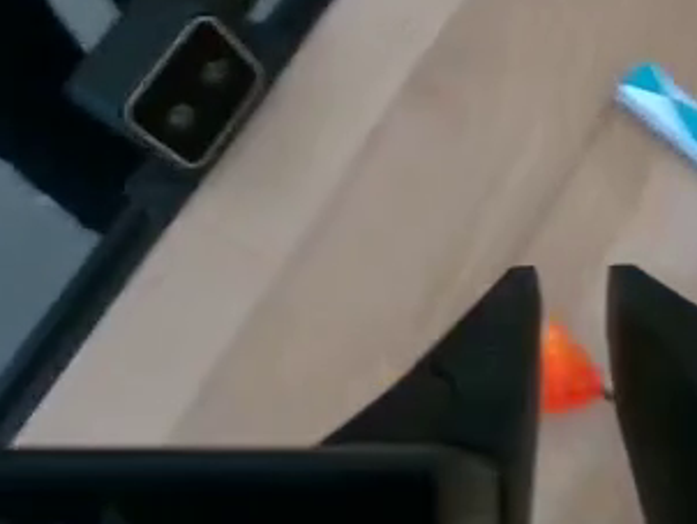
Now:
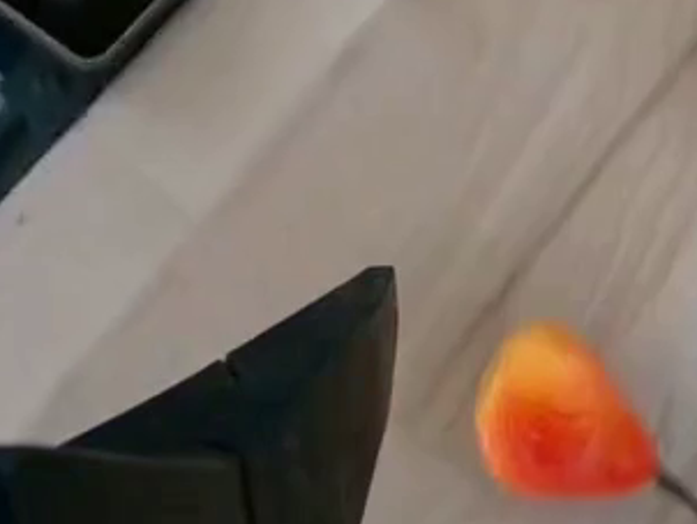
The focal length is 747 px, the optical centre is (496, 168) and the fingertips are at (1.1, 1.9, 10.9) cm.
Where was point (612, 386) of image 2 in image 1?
[567, 338]
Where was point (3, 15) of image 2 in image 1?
[146, 143]
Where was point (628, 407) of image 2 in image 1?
[580, 350]
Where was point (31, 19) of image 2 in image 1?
[164, 143]
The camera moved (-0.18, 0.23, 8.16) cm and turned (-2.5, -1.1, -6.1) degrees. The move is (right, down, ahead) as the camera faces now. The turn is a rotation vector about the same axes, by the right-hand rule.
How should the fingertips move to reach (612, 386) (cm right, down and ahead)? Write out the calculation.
In image 1: (567, 338)
Lens distortion: small
Without the rotation = (567, 338) rotated by (2.5, 1.1, 6.1) degrees = (564, 312)
Shift in y = 312 - 386 = -74 px
Pixels from centre = 312 - 168 = 144 px
Depth = (focal length · move down - pixels from centre · move ahead) / shift = (747 · 0.23 - 144 · 8.16) / (-74) = (171.81 - 1175.04) / (-74) = -1003.23 / (-74) = 13.6 cm
Right of the camera = (x - centre x) · depth / focal length = (612 - 496) · 13.6 / 747 = 2.1 cm
Down from the camera = (y - centre y) · depth / focal length = (386 - 168) · 13.6 / 747 = 4.0 cm
Offset = (right, down, depth) - fingertips = (2.1, 4.0, 13.6) - (1.1, 1.9, 10.9) = (1.0, 2.1, 2.7) cm
Between the fingers? no
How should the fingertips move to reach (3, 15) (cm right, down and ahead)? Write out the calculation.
In image 1: (146, 143)
Lens distortion: small
Without the rotation = (146, 143) rotated by (2.5, 1.1, 6.1) degrees = (168, 75)
Shift in x = 168 - 3 = 165 px
Pixels from centre = 168 - 496 = -328 px
Depth = (focal length · move right - pixels from centre · move ahead) / shift = (747 · (-0.18) - (-328) · 8.16) / 165 = (-134.46 - (-2676.48)) / 165 = 2542.02 / 165 = 15.4 cm
Right of the camera ≈ -10.3 cm
Down from the camera ≈ -3.2 cm
Offset = (right, down, depth) - fingertips = (-10.3, -3.2, 15.4) - (1.1, 1.9, 10.9) = (-11.4, -5.1, 4.5) cm
Between the fingers? no
